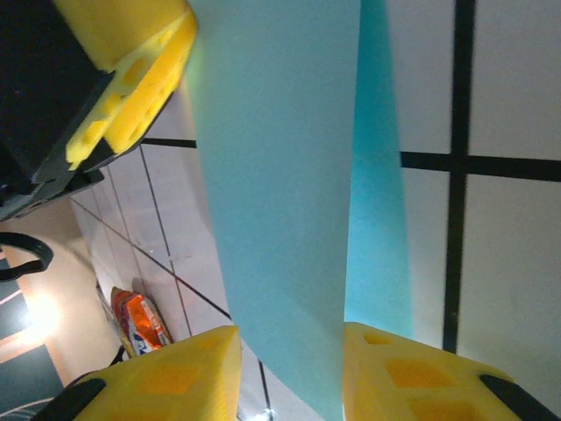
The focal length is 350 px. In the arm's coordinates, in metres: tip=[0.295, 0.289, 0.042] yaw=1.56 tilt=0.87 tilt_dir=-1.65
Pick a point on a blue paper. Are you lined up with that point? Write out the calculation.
Blue paper: pixel (379, 284)
Spot straight below the gripper: (348, 302)
Gap right in the picture ~ 0.007 m
Gap up in the picture ~ 0.007 m
Picture right, in the arm's axes = (cos(yaw), sin(yaw)) = (cos(1.56), sin(1.56)) = (0.011, 1.000)
Picture up, in the arm's axes = (-sin(yaw), cos(yaw)) = (-1.000, 0.011)
Move = gap right * picture right + gap up * picture up = 0.007 * (0.011, 1.000) + 0.007 * (-1.000, 0.011) = (-0.007, 0.007) m
Target = tip + move = (0.295, 0.289) + (-0.007, 0.007) = (0.288, 0.296) m
Length of the move = sqrt((-0.007)**2 + 0.007**2) = 0.010 m
Lined up (within 0.02 m)? 0.010 < 0.02, so yes
